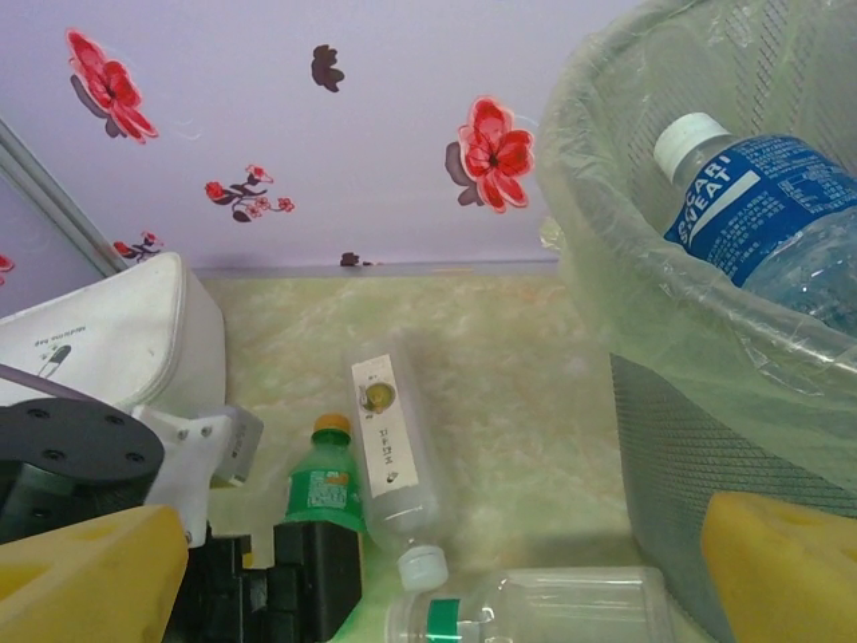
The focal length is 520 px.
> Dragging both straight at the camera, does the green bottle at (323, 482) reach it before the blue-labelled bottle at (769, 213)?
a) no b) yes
a) no
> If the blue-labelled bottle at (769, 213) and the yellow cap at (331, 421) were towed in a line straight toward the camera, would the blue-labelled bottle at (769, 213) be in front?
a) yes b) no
a) yes
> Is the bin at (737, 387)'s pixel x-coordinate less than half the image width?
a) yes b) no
b) no
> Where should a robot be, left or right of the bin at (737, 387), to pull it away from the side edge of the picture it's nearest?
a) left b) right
a) left
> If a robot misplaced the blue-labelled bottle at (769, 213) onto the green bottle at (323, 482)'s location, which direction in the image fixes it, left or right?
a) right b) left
a) right
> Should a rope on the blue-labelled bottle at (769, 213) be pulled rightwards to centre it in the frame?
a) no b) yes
a) no
